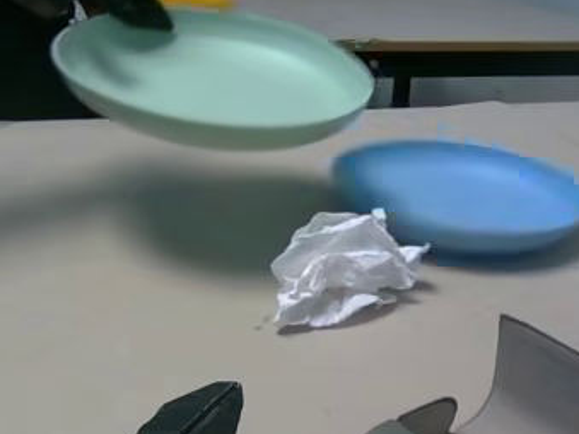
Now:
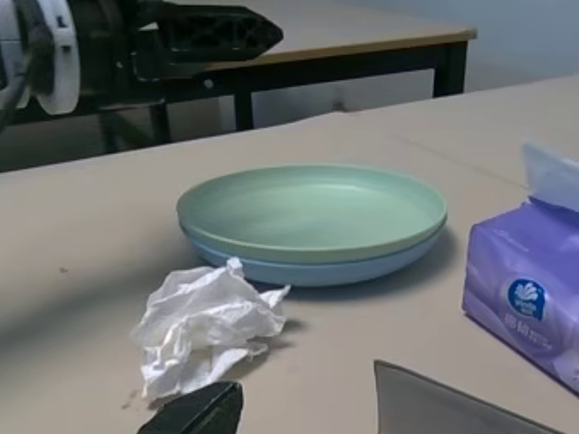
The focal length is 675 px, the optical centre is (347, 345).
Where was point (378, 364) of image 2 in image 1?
[504, 319]
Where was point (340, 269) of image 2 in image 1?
[478, 238]
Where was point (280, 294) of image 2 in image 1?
[419, 251]
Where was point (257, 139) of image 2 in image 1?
[411, 115]
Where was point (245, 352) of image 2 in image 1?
[374, 299]
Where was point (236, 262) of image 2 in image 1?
[381, 213]
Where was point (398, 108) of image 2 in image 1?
[559, 104]
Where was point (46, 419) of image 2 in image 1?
[187, 325]
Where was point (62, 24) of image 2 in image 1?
moved
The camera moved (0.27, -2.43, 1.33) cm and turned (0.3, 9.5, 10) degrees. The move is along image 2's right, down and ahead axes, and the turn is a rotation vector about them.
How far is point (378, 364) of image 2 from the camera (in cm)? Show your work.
Match in image 1: (504, 319)
Lens distortion: small
Corrected for the turn = (504, 319) rotated by (-0.3, -9.5, -10) degrees = (384, 306)
Shift in y = 306 - 364 = -58 px
Pixels from centre = 306 - 345 = -39 px
Depth = (focal length * move down - pixels from centre * move ahead) / shift = (675 * (-2.43) - (-39) * 1.33) / (-58) = (-1640.25 - (-51.87)) / (-58) = -1588.38 / (-58) = 27.4 cm
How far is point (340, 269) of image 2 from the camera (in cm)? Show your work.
Match in image 1: (478, 238)
Lens distortion: small
Corrected for the turn = (478, 238) rotated by (-0.3, -9.5, -10) degrees = (345, 232)
Shift in y = 232 - 269 = -37 px
Pixels from centre = 232 - 345 = -113 px
Depth = (focal length * move down - pixels from centre * move ahead) / shift = (675 * (-2.43) - (-113) * 1.33) / (-37) = (-1640.25 - (-150.29)) / (-37) = -1489.96 / (-37) = 40.3 cm
